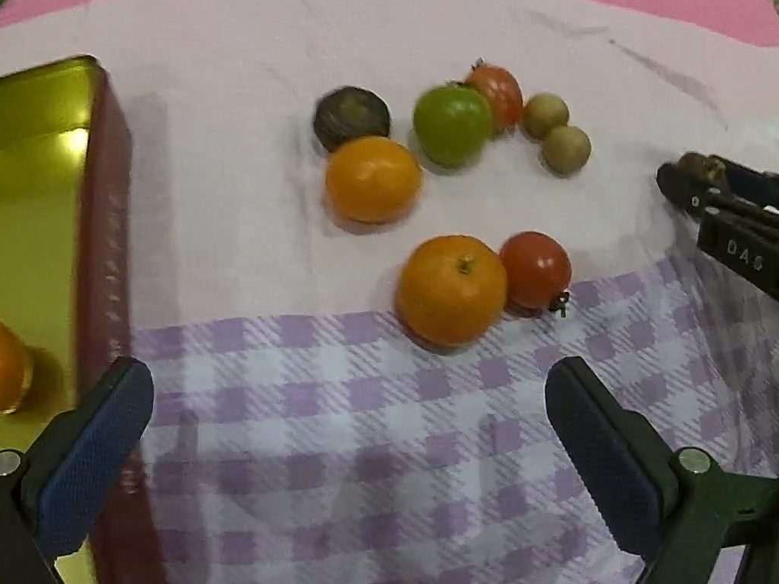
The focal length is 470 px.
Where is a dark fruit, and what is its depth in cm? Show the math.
Position in the image: (346, 114)
Edges: (313, 125), (387, 105)
Size in pixels = sqrt((387 - 313)^2 + (125 - 105)^2) = 77 px
Real size: about 3.5 cm
Depth = focal length * real size / size in pixels = 470 * 3.5 / 77 = 21.4 cm
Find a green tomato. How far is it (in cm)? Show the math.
Position in the image: (452, 118)
Edges: (418, 98), (482, 146)
Size in pixels = sqrt((482 - 418)^2 + (146 - 98)^2) = 80 px
Real size: about 3.5 cm
Depth = focal length * real size / size in pixels = 470 * 3.5 / 80 = 20.6 cm
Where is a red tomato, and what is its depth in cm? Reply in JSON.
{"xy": [537, 262], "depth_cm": 16.8}
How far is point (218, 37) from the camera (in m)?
0.257
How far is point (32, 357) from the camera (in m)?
0.157
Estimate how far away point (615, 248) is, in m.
0.199
